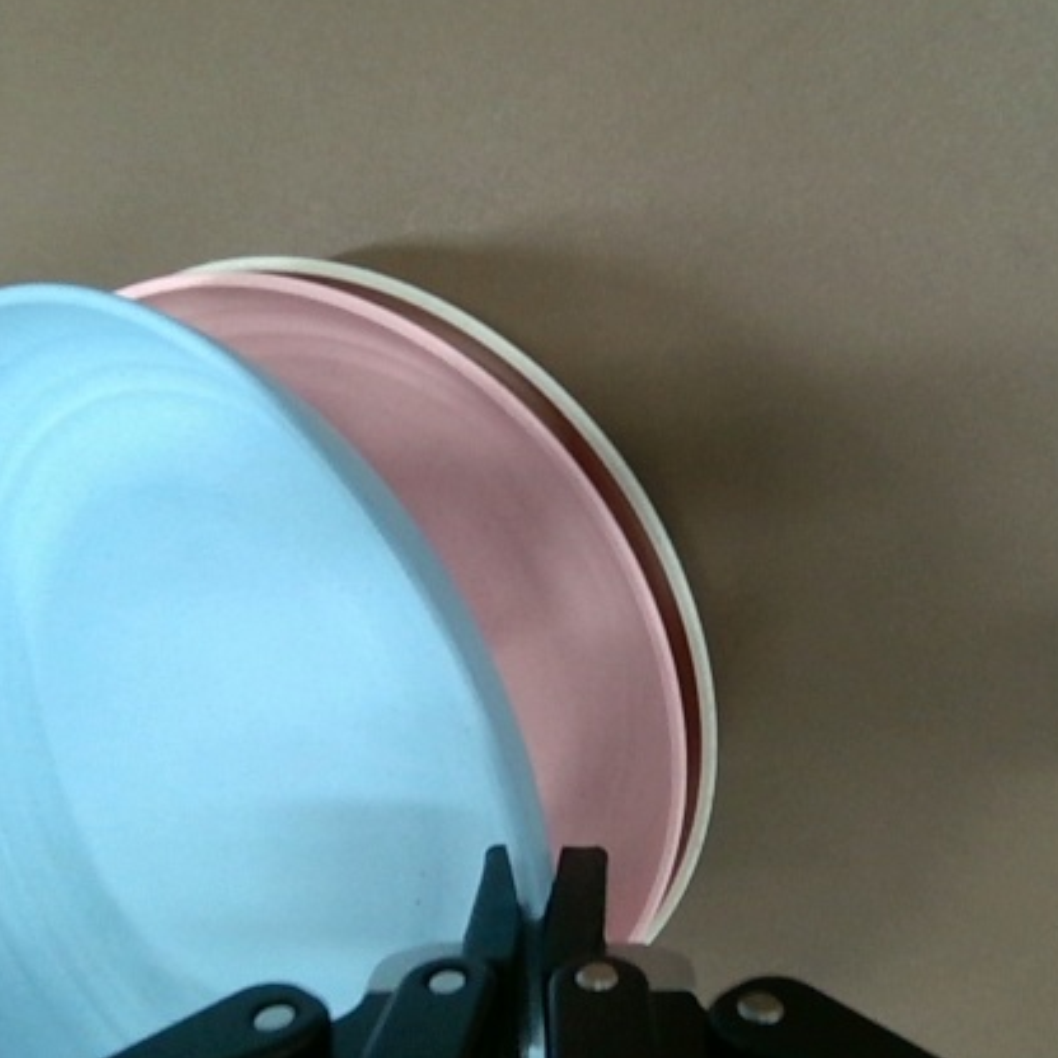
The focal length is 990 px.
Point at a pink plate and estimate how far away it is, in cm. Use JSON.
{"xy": [545, 563], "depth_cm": 19.6}
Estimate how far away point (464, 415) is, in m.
0.20
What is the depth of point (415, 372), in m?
0.20
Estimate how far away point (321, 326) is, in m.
0.20
